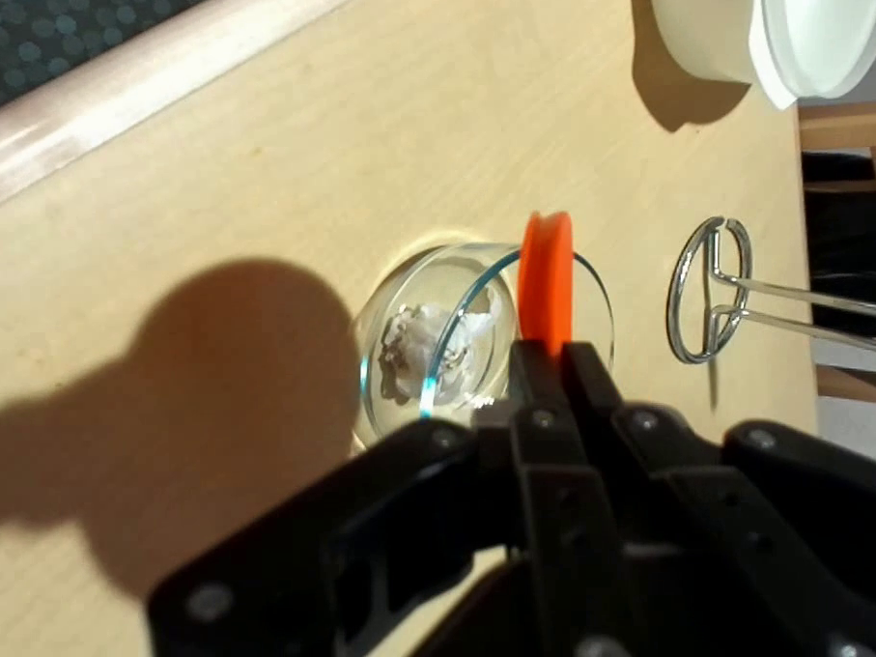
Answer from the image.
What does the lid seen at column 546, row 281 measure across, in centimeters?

1.3

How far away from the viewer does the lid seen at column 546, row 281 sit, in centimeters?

16.9

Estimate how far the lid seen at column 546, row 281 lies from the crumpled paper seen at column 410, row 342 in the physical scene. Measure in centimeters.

22.5

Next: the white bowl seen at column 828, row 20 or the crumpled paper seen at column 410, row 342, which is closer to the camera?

crumpled paper

